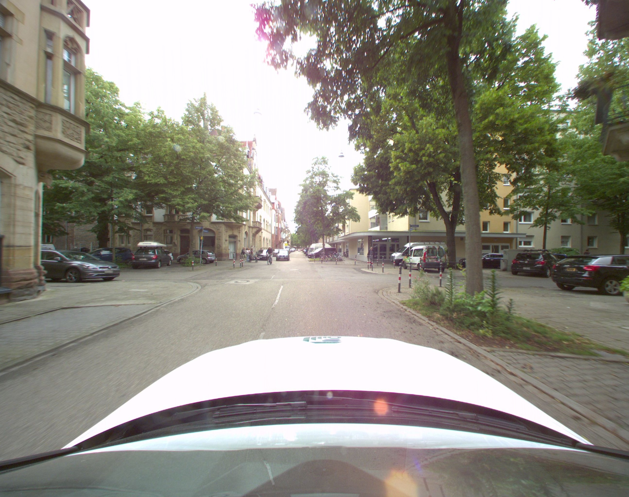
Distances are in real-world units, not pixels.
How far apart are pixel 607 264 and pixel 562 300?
12.8 feet

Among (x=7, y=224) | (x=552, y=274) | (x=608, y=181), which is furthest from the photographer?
(x=608, y=181)

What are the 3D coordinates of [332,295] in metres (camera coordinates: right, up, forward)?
(0.41, -1.49, 7.31)

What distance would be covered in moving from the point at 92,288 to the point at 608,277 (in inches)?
726

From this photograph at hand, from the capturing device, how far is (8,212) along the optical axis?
5.98 m

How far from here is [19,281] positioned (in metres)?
6.05

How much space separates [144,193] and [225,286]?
47.6ft

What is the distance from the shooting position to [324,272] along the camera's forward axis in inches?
585

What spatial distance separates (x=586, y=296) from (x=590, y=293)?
171 centimetres

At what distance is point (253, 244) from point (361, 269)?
75.4 feet

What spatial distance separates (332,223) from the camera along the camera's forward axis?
101 ft

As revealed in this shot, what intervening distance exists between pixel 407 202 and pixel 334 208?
14.7m

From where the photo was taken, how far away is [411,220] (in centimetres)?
2624

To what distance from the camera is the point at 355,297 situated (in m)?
7.11

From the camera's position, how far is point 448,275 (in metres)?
5.49

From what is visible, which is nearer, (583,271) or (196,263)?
(583,271)

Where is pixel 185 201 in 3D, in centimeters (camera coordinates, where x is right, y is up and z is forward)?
(-952, 321, 1675)

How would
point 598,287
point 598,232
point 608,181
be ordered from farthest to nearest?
point 598,232 → point 608,181 → point 598,287

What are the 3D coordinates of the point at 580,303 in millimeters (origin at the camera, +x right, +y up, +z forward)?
(7110, -1510, 6394)

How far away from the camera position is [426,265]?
15076 millimetres

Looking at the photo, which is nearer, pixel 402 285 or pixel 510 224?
pixel 402 285

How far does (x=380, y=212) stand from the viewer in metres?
17.9

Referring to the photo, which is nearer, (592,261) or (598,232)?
(592,261)
